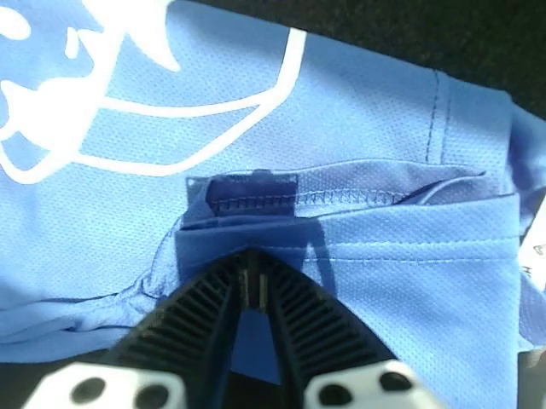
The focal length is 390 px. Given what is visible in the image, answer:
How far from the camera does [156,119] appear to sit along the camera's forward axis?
13.0 cm

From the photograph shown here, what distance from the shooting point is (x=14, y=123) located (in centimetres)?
13.1

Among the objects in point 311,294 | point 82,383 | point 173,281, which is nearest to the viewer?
point 82,383

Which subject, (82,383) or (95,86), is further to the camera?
(95,86)

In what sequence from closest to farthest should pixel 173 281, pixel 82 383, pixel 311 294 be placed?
pixel 82 383
pixel 311 294
pixel 173 281

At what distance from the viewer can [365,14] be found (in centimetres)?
12.7

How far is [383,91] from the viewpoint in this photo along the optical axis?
0.126m

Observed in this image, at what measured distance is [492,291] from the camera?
130mm

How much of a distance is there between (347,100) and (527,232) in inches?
3.28

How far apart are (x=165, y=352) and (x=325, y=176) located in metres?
0.076

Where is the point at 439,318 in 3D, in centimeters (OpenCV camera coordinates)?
(5.8, 4.0, 13.2)

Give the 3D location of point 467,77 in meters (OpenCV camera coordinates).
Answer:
(0.067, -0.041, 0.131)

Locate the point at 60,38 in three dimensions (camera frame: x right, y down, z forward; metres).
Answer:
(-0.067, -0.051, 0.124)

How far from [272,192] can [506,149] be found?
0.254 ft

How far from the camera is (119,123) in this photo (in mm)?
131

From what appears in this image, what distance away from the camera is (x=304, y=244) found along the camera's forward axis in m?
0.133

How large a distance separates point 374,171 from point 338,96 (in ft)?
0.092

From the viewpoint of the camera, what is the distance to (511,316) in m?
0.131

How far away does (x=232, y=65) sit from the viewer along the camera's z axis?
0.125m

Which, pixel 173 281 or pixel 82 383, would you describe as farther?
pixel 173 281

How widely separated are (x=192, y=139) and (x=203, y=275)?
47mm

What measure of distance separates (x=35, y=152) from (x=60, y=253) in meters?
0.037
